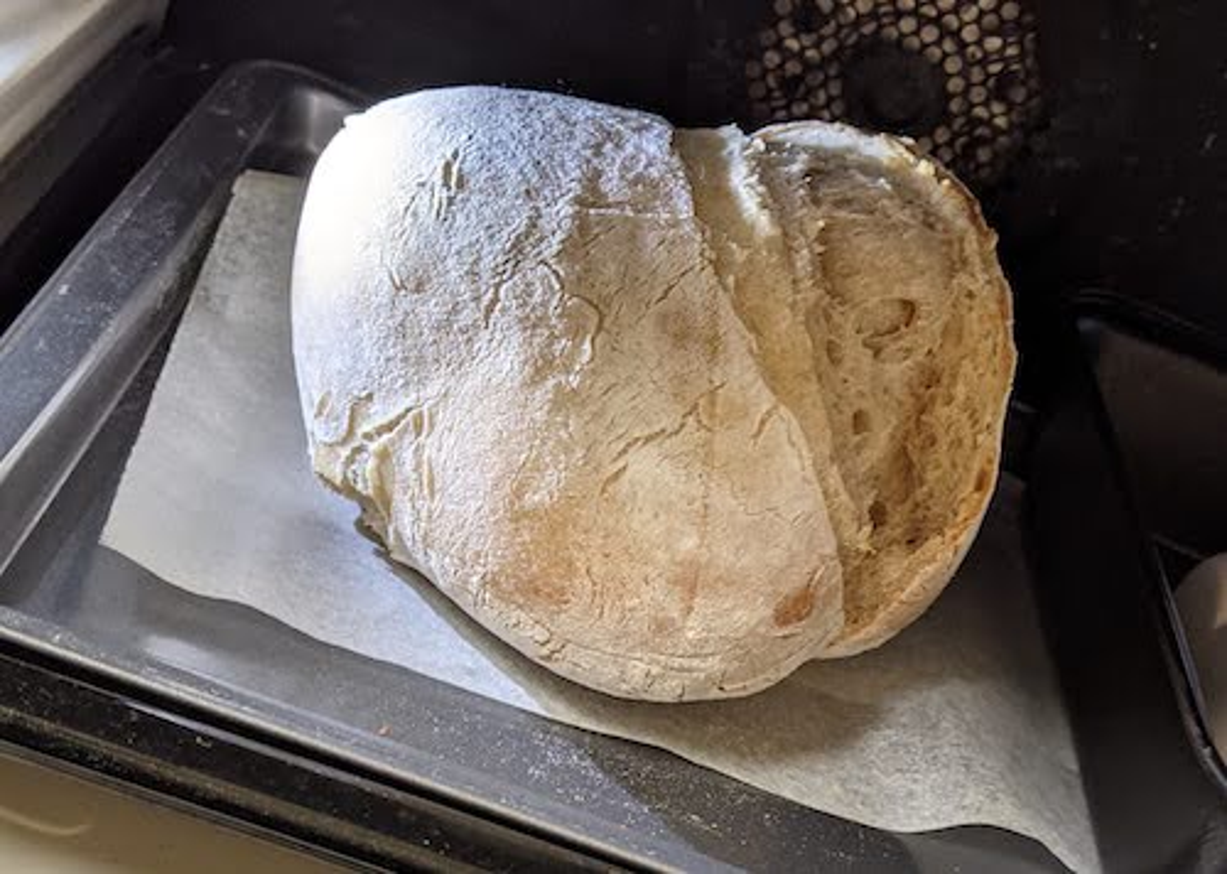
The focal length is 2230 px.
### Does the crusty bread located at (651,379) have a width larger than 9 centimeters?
yes

